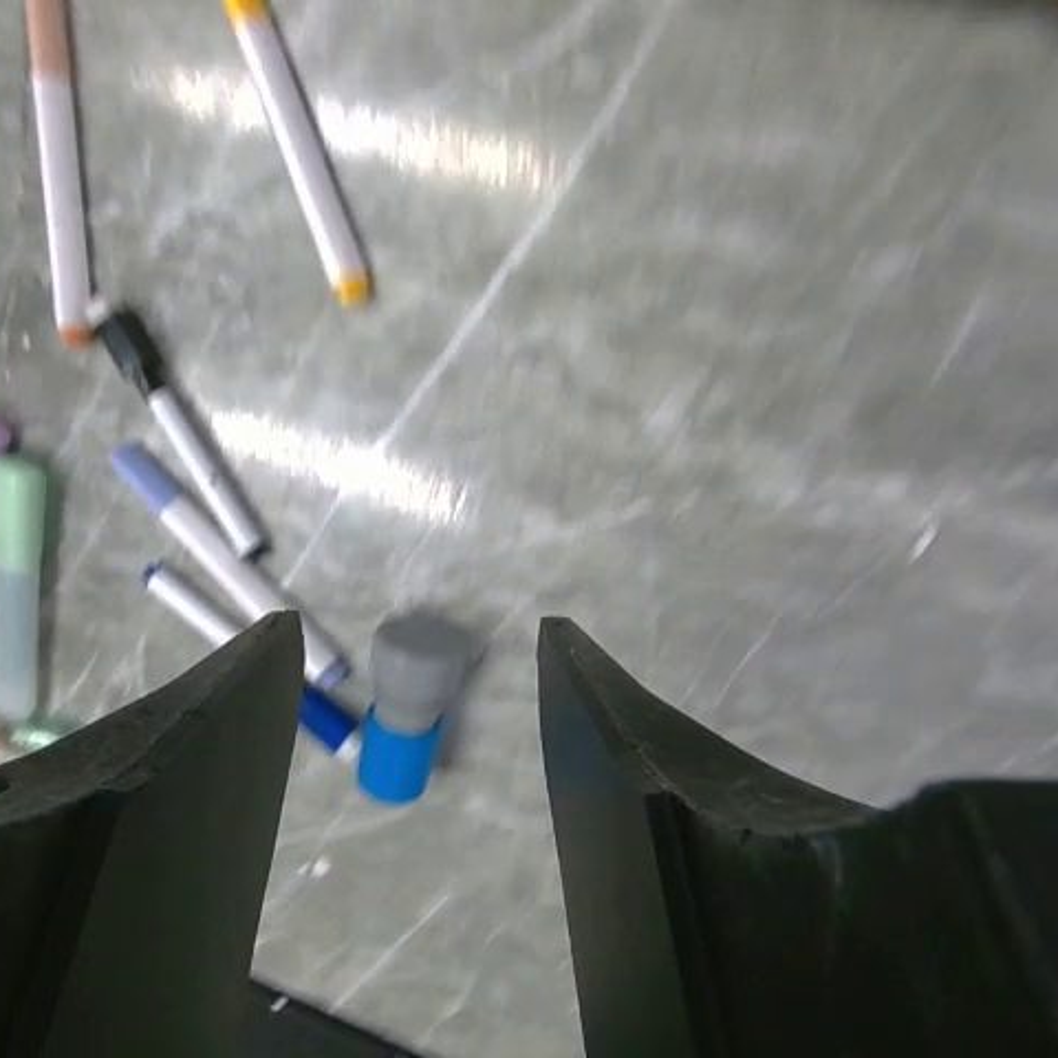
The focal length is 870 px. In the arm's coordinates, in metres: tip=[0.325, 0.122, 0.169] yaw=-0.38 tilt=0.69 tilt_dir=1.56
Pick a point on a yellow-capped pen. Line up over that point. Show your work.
Yellow-capped pen: at (285, 109)
Where the gripper would land: (567, 476)
Offset right in the image: about -0.092 m
Offset up in the image: about 0.117 m
Image right, in the arm's axes = (cos(yaw), sin(yaw)) = (cos(-0.38), sin(-0.38)) = (0.929, -0.371)
Image up, in the arm's axes = (-sin(yaw), cos(yaw)) = (0.371, 0.929)
Move = offset right * image right + offset up * image up = -0.092 * (0.929, -0.371) + 0.117 * (0.371, 0.929) = (-0.042, 0.143) m
New position = tip + move = (0.325, 0.122) + (-0.042, 0.143) = (0.283, 0.265) m
Distance to move = sqrt((-0.042)^2 + 0.143^2) = 0.149 m
Lined up to begin with (within 0.02 m)? 0.149 >= 0.02, so no
